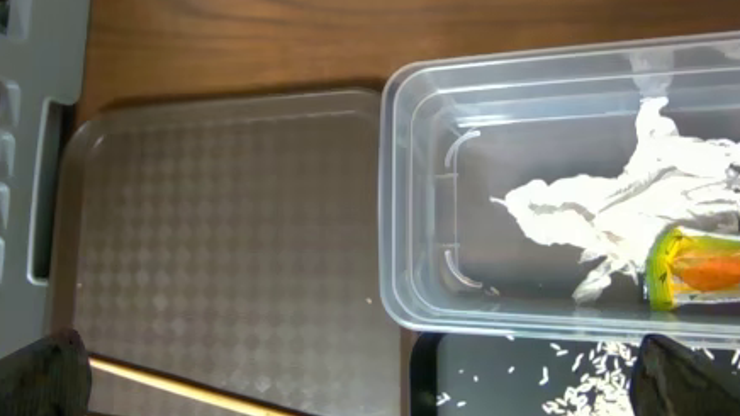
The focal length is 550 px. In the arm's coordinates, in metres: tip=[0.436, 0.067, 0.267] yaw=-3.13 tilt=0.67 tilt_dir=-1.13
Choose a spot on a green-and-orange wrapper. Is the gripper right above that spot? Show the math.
Green-and-orange wrapper: at (710, 267)
Where the gripper would land: (471, 313)
Error right in the picture ≈ 0.117 m
Error up in the picture ≈ 0.024 m
Picture right, in the arm's axes = (cos(yaw), sin(yaw)) = (cos(-3.13), sin(-3.13)) = (-1.000, -0.012)
Picture up, in the arm's axes = (-sin(yaw), cos(yaw)) = (0.012, -1.000)
Move = error right · picture right + error up · picture up = 0.117 · (-1.000, -0.012) + 0.024 · (0.012, -1.000) = (-0.117, -0.025) m
New position = tip + move = (0.436, 0.067) + (-0.117, -0.025) = (0.319, 0.042) m
Length of the move = √((-0.117)² + (-0.025)²) = 0.120 m
Lined up (within 0.02 m)? 0.120 ≥ 0.02, so no
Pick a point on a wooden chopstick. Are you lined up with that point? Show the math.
Wooden chopstick: at (175, 386)
Where the gripper would land: (471, 313)
Error right in the picture ≈ -0.228 m
Error up in the picture ≈ -0.065 m
Picture right, in the arm's axes = (cos(yaw), sin(yaw)) = (cos(-3.13), sin(-3.13)) = (-1.000, -0.012)
Picture up, in the arm's axes = (-sin(yaw), cos(yaw)) = (0.012, -1.000)
Move = error right · picture right + error up · picture up = -0.228 · (-1.000, -0.012) + (-0.065) · (0.012, -1.000) = (0.227, 0.068) m
New position = tip + move = (0.436, 0.067) + (0.227, 0.068) = (0.663, 0.135) m
Length of the move = √(0.227² + 0.068²) = 0.237 m
Lined up (within 0.02 m)? 0.237 ≥ 0.02, so no
